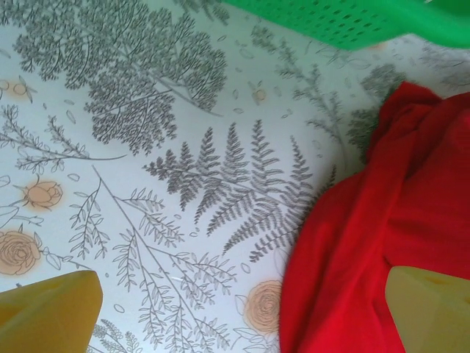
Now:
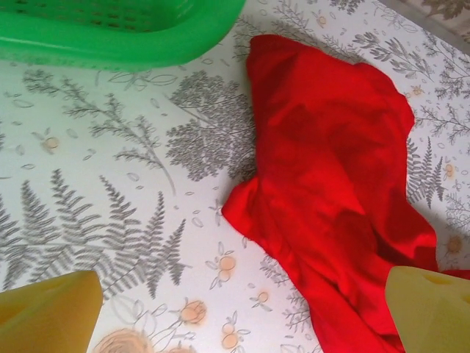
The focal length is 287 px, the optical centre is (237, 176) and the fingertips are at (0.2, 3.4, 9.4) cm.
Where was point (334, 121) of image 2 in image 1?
out of view
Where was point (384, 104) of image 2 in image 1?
out of view
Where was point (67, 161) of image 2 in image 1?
[268, 115]
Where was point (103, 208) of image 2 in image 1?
[287, 166]
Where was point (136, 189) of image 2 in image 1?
[317, 156]
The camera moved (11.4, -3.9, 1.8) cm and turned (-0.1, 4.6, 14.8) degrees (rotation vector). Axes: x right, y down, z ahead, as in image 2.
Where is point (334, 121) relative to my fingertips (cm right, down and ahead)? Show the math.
Same point in image 1: out of view, so can't triangulate
Estimated depth ≈ 23.6 cm
Right of the camera = (x - centre x) * depth / focal length = (334 - 237) * 23.6 / 287 = 8.0 cm
Down from the camera = (y - centre y) * depth / focal length = (121 - 176) * 23.6 / 287 = -4.5 cm
Offset = (right, down, depth) - fingertips = (8.0, -4.5, 23.6) - (0.2, 3.4, 9.4) = (7.8, -7.9, 14.2) cm
Between the fingers? no
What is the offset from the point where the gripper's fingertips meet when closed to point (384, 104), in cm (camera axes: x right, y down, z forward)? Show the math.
Same point in image 1: out of view, so can't triangulate
Estimated depth ≈ 25.4 cm
Right of the camera ≈ 13.1 cm
Down from the camera ≈ -6.5 cm
Offset = (right, down, depth) - fingertips = (13.1, -6.5, 25.4) - (0.2, 3.4, 9.4) = (12.9, -9.9, 16.0) cm
Between the fingers? no
